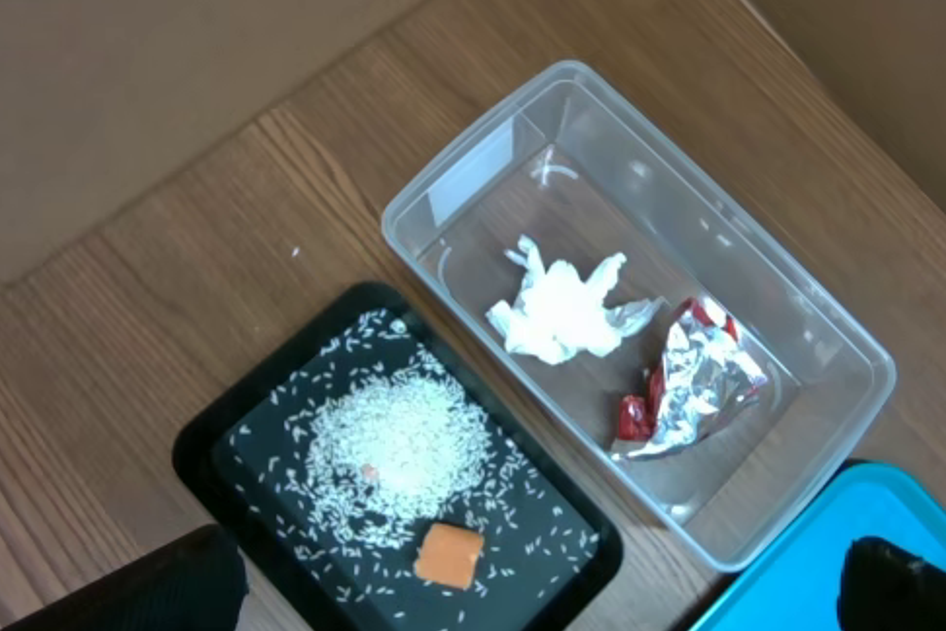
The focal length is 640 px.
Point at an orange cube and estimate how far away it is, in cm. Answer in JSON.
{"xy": [448, 556], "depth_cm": 43.2}
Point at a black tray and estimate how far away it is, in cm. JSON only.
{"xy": [240, 474], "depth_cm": 44.8}
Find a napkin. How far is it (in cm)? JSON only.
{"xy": [571, 314], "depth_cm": 45.8}
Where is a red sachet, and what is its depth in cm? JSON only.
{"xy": [637, 417], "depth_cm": 44.4}
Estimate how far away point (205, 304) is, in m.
0.47
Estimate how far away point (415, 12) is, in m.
0.54
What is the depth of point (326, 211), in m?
0.49
